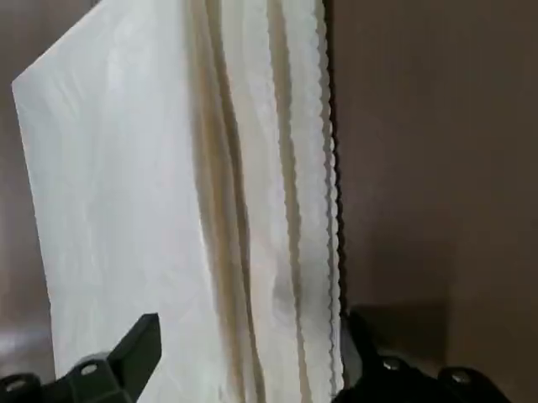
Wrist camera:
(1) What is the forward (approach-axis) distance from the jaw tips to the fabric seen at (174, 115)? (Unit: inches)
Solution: Still 2 inches.
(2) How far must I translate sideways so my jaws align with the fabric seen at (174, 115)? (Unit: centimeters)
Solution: 5 centimeters to the left, roughly.
